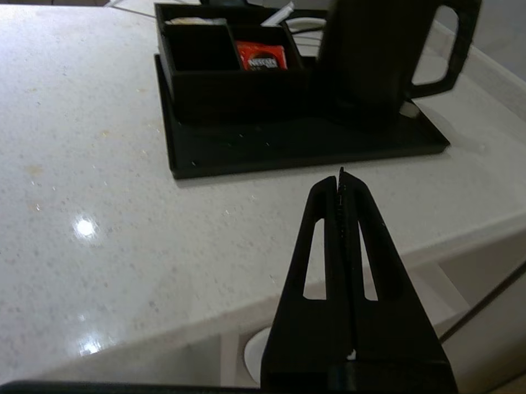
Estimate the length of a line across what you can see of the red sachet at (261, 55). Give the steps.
Physical span ~ 6.2 cm
Edge pixels: (238, 55), (285, 55)
Span in pixels = 285 - 238 = 47 px
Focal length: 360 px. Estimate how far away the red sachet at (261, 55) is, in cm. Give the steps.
Depth = focal length * physical span / span in pixels = 360 * 6.2 / 47 = 47.5 cm
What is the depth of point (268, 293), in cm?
29.6
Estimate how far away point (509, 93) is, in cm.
59.5
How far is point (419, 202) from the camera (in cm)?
40.1
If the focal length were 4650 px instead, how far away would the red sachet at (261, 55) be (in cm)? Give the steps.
Depth = focal length * physical span / span in pixels = 4650 * 6.2 / 47 = 613.4 cm
